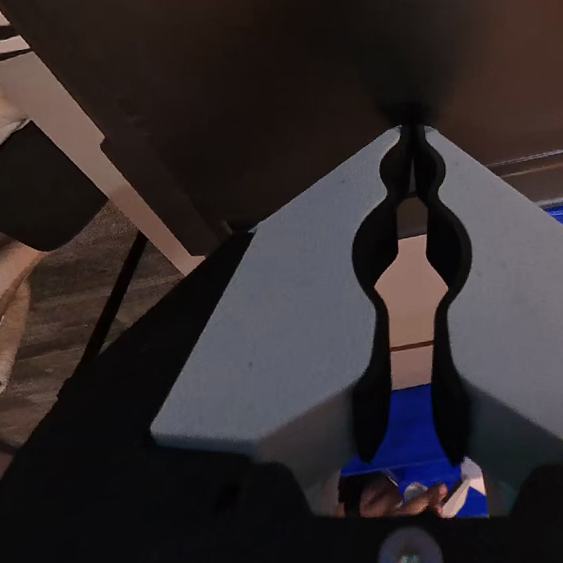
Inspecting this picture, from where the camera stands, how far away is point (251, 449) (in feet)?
0.229

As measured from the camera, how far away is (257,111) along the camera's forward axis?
0.490 ft

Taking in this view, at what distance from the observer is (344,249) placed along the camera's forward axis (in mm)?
92

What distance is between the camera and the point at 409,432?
71.9cm

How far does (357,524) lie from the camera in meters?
0.057

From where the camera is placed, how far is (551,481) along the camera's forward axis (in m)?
0.059

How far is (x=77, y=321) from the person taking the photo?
2154 millimetres

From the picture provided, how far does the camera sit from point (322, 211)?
100 mm

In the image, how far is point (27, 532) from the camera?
0.068 metres
